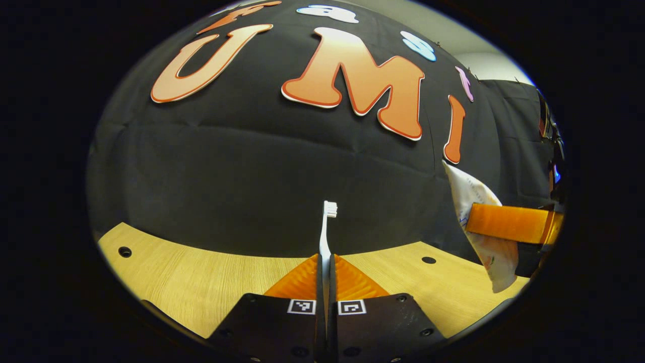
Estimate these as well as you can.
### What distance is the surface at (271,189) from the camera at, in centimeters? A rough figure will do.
approx. 34 centimeters

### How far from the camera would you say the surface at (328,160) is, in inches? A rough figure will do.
approx. 14 inches

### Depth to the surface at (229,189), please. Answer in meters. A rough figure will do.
approx. 0.31 meters

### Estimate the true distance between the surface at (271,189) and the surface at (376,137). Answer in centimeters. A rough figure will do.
approx. 29 centimeters

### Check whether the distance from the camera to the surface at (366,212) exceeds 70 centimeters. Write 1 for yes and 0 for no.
0

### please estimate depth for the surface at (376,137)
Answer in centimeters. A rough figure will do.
approx. 38 centimeters

